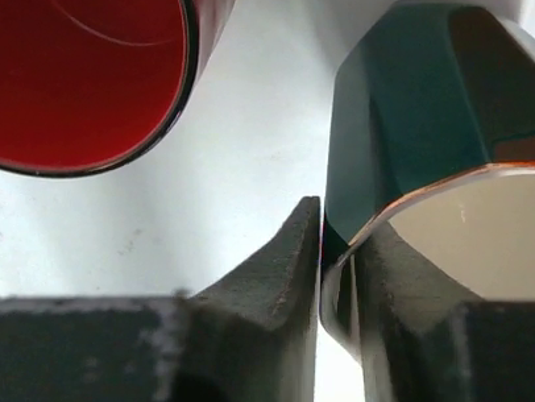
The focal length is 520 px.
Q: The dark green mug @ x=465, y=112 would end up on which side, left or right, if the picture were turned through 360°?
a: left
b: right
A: b
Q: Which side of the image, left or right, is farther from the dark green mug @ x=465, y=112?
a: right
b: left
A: b
